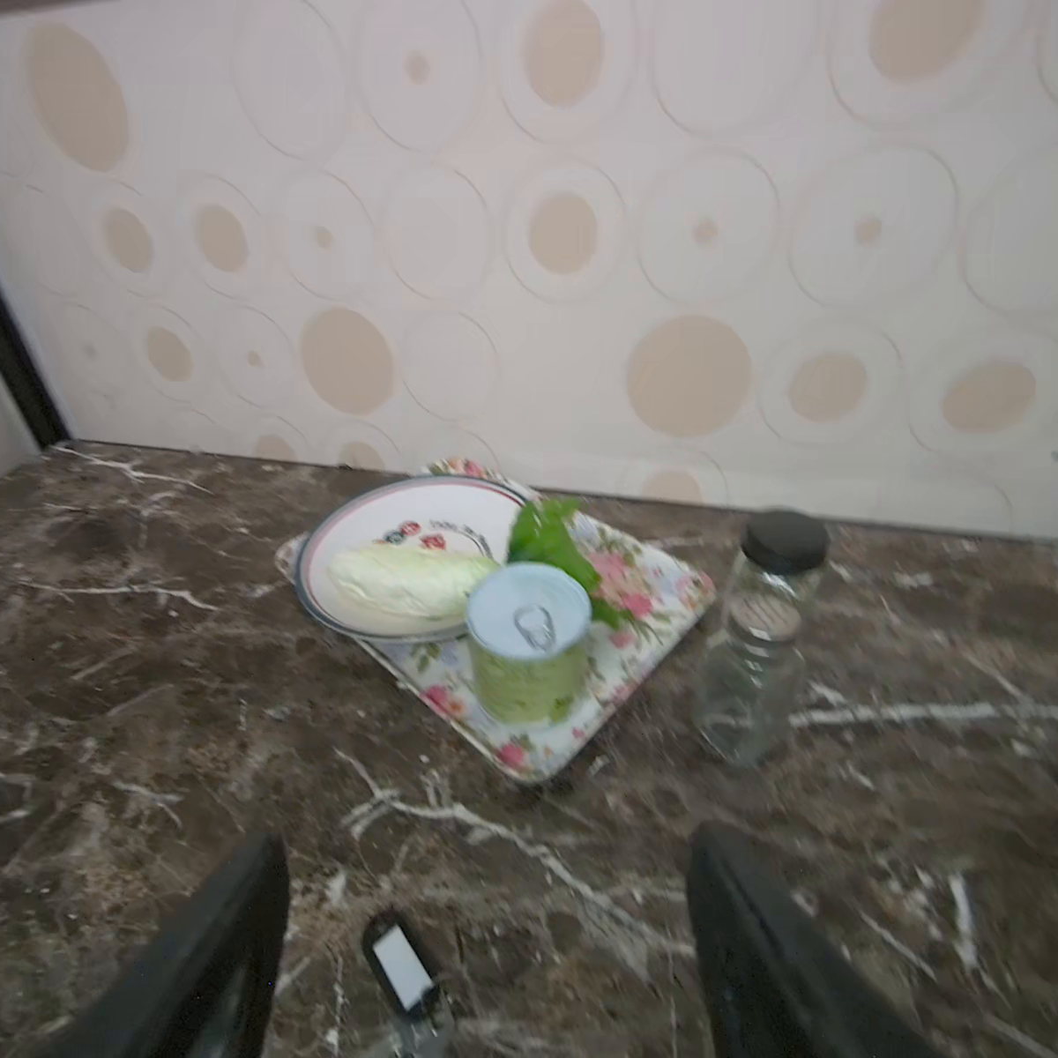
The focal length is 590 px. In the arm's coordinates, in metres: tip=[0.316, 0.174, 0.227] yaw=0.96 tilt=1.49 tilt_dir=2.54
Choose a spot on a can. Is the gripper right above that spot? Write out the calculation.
Can: pixel (530, 607)
Where the gripper would land: below the picture
Gap right in the picture ≈ 0.023 m
Gap up in the picture ≈ 0.221 m
Picture right, in the arm's axes = (cos(yaw), sin(yaw)) = (cos(0.96), sin(0.96)) = (0.574, 0.819)
Picture up, in the arm's axes = (-sin(yaw), cos(yaw)) = (-0.819, 0.574)
Move = gap right × picture right + gap up × picture up = 0.023 × (0.574, 0.819) + 0.221 × (-0.819, 0.574) = (-0.168, 0.146) m
Goal = tip + move = (0.316, 0.174) + (-0.168, 0.146) = (0.148, 0.320) m
Distance to move = √((-0.168)² + 0.146²) = 0.223 m
Lined up (within 0.02 m)? 0.223 ≥ 0.02, so no
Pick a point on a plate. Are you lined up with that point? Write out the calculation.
Plate: pixel (425, 512)
Where the gripper would land: below the picture
Gap right in the picture ≈ -0.058 m
Gap up in the picture ≈ 0.404 m
Picture right, in the arm's axes = (cos(yaw), sin(yaw)) = (cos(0.96), sin(0.96)) = (0.574, 0.819)
Picture up, in the arm's axes = (-sin(yaw), cos(yaw)) = (-0.819, 0.574)
Move = gap right × picture right + gap up × picture up = -0.058 × (0.574, 0.819) + 0.404 × (-0.819, 0.574) = (-0.364, 0.184) m
Goal = tip + move = (0.316, 0.174) + (-0.364, 0.184) = (-0.048, 0.358) m
Distance to move = √((-0.364)² + 0.184²) = 0.408 m
Lined up (within 0.02 m)? 0.408 ≥ 0.02, so no
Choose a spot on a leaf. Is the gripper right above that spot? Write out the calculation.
Leaf: pixel (542, 541)
Where the gripper would land: below the picture
Gap right in the picture ≈ 0.034 m
Gap up in the picture ≈ 0.264 m
Picture right, in the arm's axes = (cos(yaw), sin(yaw)) = (cos(0.96), sin(0.96)) = (0.574, 0.819)
Picture up, in the arm's axes = (-sin(yaw), cos(yaw)) = (-0.819, 0.574)
Move = gap right × picture right + gap up × picture up = 0.034 × (0.574, 0.819) + 0.264 × (-0.819, 0.574) = (-0.197, 0.179) m
Goal = tip + move = (0.316, 0.174) + (-0.197, 0.179) = (0.119, 0.353) m
Distance to move = √((-0.197)² + 0.179²) = 0.266 m
Lined up (within 0.02 m)? 0.266 ≥ 0.02, so no
